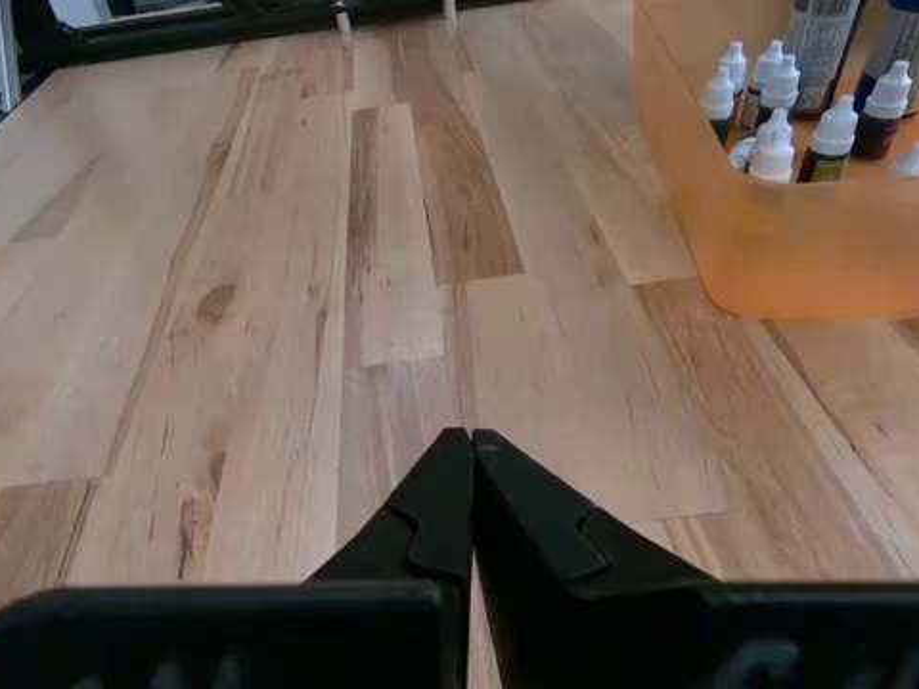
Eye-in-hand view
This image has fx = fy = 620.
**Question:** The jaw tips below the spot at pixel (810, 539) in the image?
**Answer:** no

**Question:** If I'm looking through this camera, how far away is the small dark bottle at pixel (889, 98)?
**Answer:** 12.4 inches

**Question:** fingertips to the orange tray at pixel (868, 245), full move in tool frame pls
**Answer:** right 6.3 inches; up 0.4 inches; forward 5.3 inches

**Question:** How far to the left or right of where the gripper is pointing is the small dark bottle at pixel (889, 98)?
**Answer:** right 9.3 inches

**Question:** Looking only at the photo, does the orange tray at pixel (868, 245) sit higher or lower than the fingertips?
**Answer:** higher

